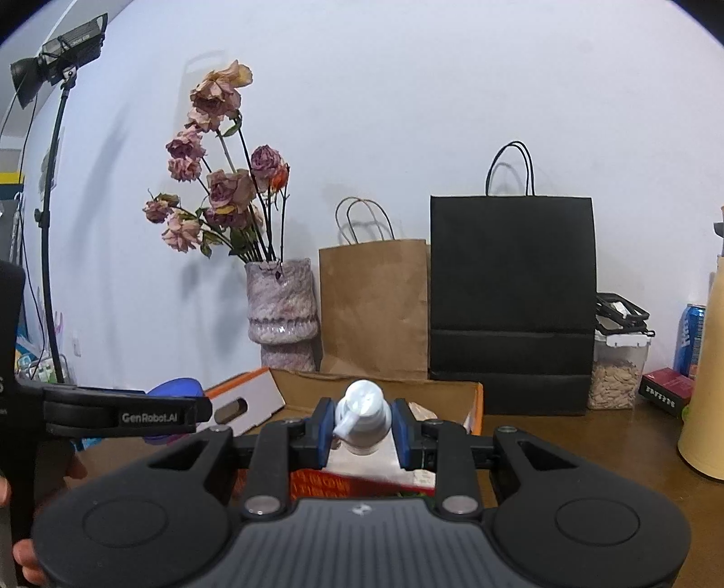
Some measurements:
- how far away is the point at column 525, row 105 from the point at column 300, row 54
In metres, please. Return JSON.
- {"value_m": 0.518}
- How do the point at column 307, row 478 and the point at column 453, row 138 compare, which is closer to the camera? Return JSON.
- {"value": "point at column 307, row 478"}
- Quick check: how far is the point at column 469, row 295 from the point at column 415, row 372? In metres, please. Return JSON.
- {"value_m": 0.158}
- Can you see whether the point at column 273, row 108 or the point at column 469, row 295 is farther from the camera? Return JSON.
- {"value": "point at column 273, row 108"}
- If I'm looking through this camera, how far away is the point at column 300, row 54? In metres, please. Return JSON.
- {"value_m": 0.586}
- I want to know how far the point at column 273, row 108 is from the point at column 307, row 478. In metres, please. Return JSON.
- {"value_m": 0.750}
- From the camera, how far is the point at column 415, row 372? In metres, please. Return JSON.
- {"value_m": 0.547}
